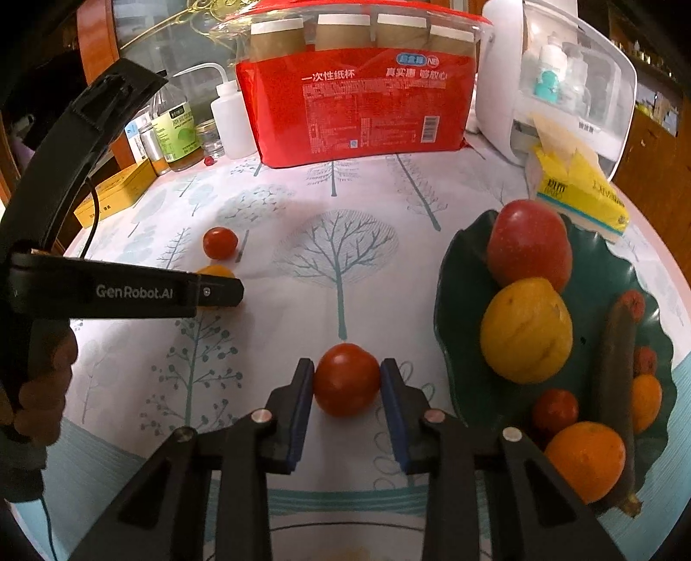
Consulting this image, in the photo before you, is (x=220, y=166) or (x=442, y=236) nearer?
(x=442, y=236)

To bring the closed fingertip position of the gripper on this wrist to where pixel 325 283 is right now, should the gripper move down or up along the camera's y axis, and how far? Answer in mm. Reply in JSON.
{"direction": "up", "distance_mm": 46}

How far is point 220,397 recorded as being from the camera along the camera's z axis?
0.452 ft

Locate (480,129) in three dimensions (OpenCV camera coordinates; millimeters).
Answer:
(223, -279, 332)

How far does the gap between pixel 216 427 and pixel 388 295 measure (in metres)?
0.137

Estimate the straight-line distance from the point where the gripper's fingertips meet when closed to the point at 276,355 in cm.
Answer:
5.0

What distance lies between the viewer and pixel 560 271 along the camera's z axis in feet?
0.380

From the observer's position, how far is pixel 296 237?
215 millimetres

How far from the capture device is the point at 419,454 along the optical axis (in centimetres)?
6.5

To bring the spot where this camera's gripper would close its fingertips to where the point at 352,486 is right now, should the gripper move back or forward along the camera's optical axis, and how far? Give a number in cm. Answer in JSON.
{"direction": "back", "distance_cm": 2.3}

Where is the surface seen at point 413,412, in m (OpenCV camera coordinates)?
(0.023, 0.039, 0.082)

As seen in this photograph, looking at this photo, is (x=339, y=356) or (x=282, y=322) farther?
(x=282, y=322)

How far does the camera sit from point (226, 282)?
0.152 m

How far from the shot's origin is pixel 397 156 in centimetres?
30.2

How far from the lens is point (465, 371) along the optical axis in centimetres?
11.5

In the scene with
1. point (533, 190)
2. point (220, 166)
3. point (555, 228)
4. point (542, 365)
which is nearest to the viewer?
point (542, 365)

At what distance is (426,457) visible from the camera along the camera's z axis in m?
0.064

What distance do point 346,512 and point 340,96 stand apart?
34.3 cm

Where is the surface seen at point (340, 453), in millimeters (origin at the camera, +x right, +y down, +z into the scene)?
(-3, 80, 118)

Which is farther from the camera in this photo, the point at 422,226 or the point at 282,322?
the point at 422,226

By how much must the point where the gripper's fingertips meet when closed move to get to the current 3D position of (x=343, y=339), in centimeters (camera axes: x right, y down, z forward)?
(-0.3, -1.1, 2.8)

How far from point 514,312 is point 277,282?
0.153 m

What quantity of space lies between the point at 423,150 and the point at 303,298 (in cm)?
27.0

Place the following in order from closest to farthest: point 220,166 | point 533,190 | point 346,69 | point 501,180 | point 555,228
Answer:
point 555,228 → point 346,69 → point 533,190 → point 501,180 → point 220,166

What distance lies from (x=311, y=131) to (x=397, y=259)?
0.190m

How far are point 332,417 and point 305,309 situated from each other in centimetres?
7.3

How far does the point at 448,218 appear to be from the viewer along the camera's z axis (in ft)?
0.720
